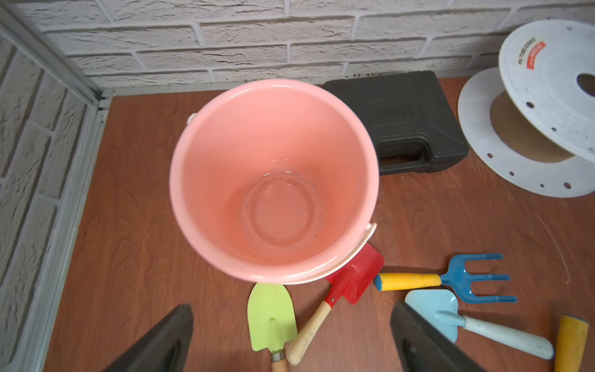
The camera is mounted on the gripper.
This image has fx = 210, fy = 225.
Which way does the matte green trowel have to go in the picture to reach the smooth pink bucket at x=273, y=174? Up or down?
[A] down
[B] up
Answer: [B]
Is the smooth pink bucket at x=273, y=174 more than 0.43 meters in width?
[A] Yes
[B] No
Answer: [B]
